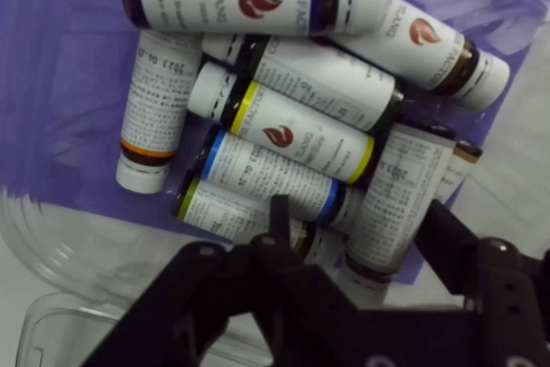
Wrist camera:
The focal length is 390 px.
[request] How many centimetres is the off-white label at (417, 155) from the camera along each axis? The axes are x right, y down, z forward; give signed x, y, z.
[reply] (4.8, -0.7, 14.2)
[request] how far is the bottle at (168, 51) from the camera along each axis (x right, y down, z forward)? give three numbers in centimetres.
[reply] (-4.2, -4.5, 14.4)
